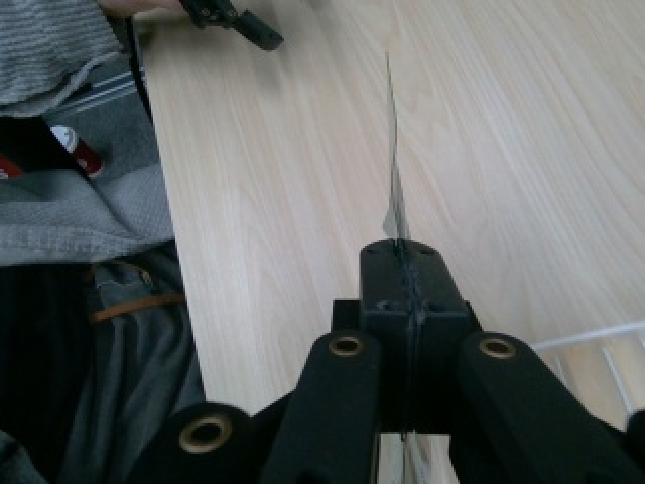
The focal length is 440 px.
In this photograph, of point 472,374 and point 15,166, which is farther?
point 15,166

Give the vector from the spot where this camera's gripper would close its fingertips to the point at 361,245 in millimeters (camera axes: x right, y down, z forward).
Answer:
(16, -4, 244)

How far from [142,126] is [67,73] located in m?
0.892

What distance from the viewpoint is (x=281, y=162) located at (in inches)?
15.68

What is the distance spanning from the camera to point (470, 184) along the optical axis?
1.156ft

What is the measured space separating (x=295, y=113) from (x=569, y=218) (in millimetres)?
254

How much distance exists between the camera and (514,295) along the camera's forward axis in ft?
1.039

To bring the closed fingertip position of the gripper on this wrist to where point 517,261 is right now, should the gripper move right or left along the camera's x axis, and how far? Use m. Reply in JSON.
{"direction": "right", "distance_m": 0.132}

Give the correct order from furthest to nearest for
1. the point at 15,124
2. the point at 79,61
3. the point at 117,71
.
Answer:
the point at 117,71 > the point at 15,124 > the point at 79,61

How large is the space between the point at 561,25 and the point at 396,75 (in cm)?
15.6

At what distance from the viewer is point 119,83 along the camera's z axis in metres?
1.353

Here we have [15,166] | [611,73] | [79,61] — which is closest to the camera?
[611,73]

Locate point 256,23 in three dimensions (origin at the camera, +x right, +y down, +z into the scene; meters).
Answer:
(-0.056, -0.189, 0.382)

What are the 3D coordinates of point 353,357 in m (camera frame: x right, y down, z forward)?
(0.005, 0.018, 0.069)

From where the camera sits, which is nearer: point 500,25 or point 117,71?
point 500,25

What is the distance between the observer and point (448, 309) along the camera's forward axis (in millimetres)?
78

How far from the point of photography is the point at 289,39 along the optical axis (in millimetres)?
445

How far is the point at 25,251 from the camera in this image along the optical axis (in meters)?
0.431

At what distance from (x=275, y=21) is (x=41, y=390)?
416 mm

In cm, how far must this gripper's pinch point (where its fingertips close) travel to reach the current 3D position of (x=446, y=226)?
24.9

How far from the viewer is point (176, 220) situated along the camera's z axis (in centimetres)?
40.2

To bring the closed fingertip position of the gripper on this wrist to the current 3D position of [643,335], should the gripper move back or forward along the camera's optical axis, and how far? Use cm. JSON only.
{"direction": "forward", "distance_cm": 15.0}

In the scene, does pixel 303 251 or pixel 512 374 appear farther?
pixel 303 251

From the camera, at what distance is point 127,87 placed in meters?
1.342

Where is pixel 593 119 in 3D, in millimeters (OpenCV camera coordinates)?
(225, -101, 347)

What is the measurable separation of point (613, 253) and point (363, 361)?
32.1 centimetres

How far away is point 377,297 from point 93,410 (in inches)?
17.20
